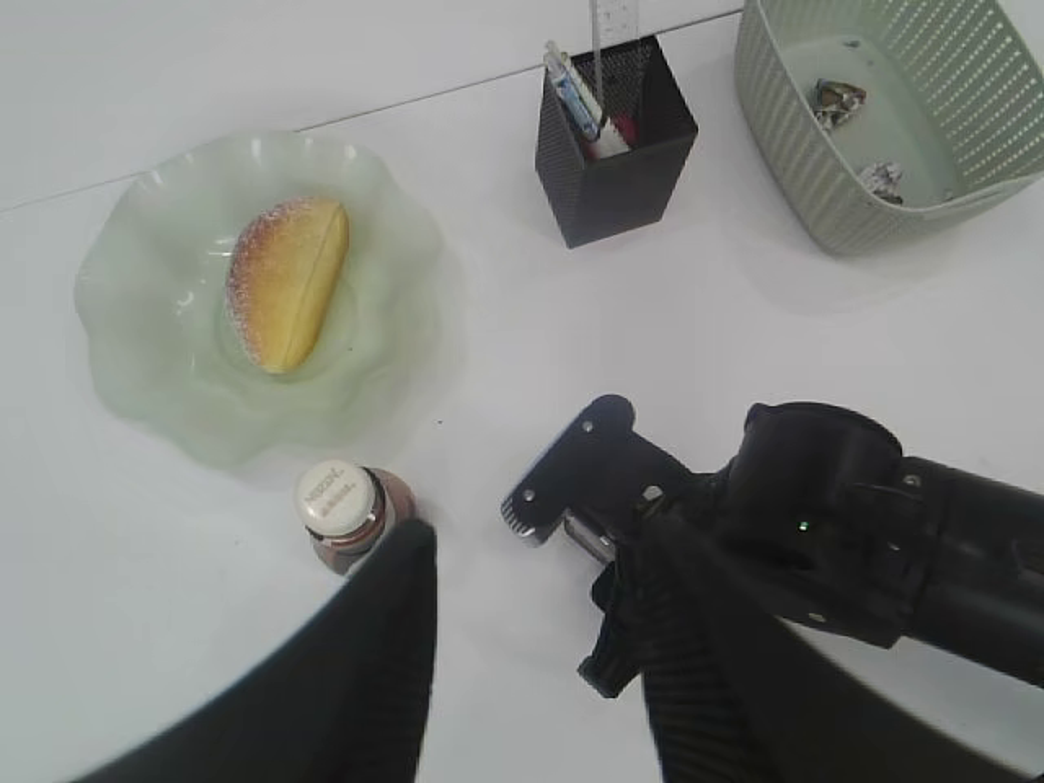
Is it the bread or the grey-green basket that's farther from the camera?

the grey-green basket

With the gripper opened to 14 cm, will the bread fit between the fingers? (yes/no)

yes

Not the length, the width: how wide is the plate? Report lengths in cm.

approximately 20.9 cm

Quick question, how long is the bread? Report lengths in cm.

approximately 10.7 cm

